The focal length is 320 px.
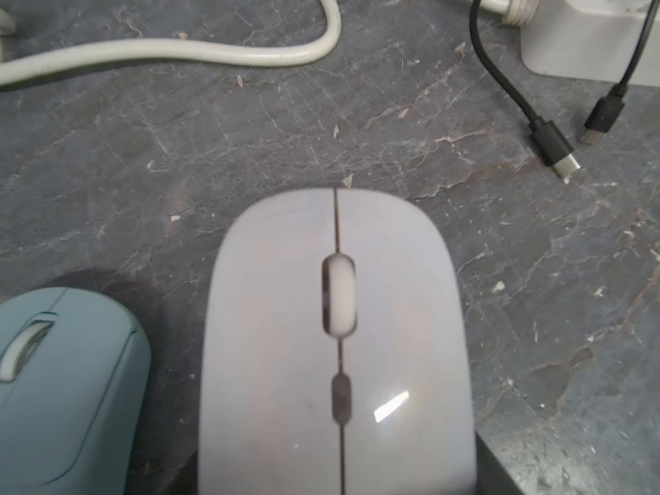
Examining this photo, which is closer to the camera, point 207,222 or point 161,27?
point 207,222

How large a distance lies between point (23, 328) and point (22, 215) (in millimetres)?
61

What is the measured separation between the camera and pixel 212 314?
6.7 cm

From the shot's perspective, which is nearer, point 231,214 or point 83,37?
point 231,214

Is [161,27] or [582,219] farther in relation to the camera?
[161,27]

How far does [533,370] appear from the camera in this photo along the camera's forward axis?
0.383 feet

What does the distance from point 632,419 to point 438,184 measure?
4.29 inches

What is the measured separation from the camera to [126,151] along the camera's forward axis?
147 millimetres

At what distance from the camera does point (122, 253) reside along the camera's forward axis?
0.441 feet

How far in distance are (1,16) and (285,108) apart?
0.130 metres

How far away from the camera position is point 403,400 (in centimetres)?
6.0

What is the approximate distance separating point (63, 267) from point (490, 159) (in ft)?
0.613

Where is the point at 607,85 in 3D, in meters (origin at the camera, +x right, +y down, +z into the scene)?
(0.134, -0.073, 0.149)

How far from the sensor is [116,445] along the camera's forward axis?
99 mm

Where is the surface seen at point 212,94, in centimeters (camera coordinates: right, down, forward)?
(-5.5, -6.8, 15.3)

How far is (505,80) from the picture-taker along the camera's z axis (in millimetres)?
139

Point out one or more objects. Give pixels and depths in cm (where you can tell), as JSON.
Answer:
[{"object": "white wireless mouse", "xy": [338, 371]}, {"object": "blue-grey mouse", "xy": [19, 395], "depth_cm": 9.3}]

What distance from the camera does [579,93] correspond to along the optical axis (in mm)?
148
